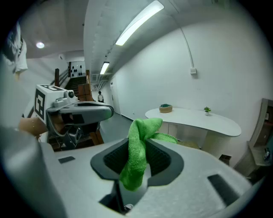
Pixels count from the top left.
Query: i need the depth for the bright green cloth at (138, 150)
Result: 0.3 ft
Query: i need the depth for the point at (96, 85)
Result: 13.8 ft
Query: i need the depth for the point at (136, 72)
Result: 5.5 ft
Query: i need the depth for the point at (96, 145)
Result: 2.7 ft
Query: i need the depth for the point at (195, 93)
Result: 2.5 ft
Query: i need the depth for the point at (141, 104)
Result: 5.9 ft
